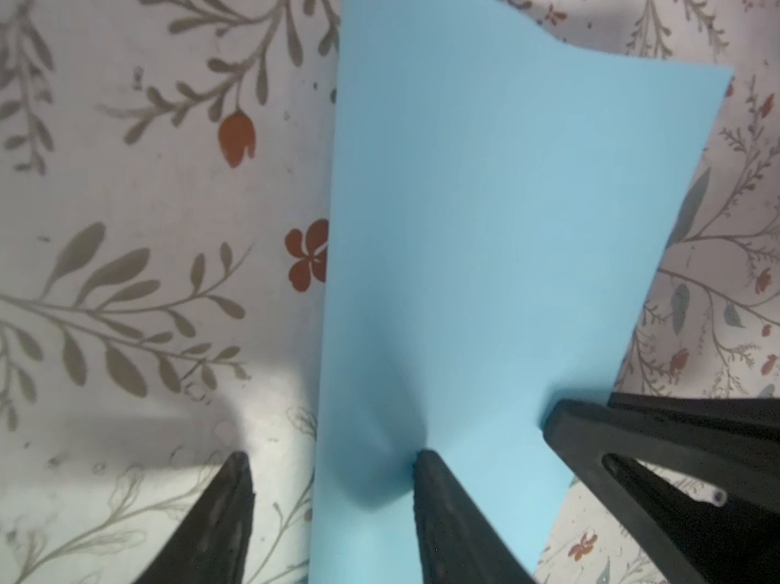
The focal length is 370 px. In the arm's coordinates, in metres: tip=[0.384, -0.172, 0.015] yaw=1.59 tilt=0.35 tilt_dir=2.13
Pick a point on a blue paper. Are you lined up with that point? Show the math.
Blue paper: at (518, 149)
Where the gripper would land: (322, 444)
Offset right in the image: about 0.051 m
Offset up in the image: about 0.075 m
Image right, in the arm's axes = (cos(yaw), sin(yaw)) = (cos(1.59), sin(1.59)) = (-0.019, 1.000)
Image up, in the arm's axes = (-sin(yaw), cos(yaw)) = (-1.000, -0.019)
Move = offset right * image right + offset up * image up = 0.051 * (-0.019, 1.000) + 0.075 * (-1.000, -0.019) = (-0.076, 0.050) m
New position = tip + move = (0.384, -0.172) + (-0.076, 0.050) = (0.308, -0.122) m
Length of the move = sqrt((-0.076)^2 + 0.050^2) = 0.091 m
Lined up (within 0.02 m)? 0.091 >= 0.02, so no
